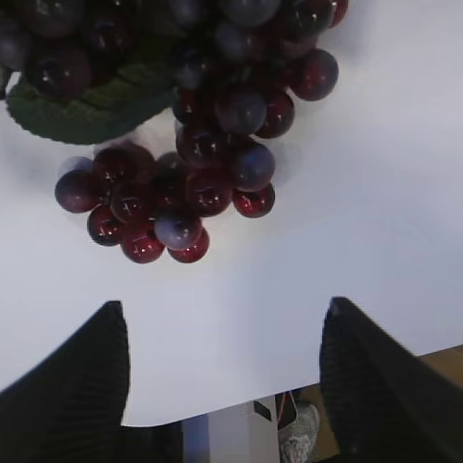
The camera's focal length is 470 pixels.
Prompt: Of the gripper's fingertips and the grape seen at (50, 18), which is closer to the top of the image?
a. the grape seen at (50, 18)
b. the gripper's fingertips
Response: a

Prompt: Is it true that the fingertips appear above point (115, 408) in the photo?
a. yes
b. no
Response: a

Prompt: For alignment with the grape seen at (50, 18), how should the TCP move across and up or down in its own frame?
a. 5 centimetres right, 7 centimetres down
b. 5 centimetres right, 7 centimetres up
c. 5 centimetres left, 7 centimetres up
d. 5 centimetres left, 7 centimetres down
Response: c

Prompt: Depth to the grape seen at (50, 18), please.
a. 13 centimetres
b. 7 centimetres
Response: a

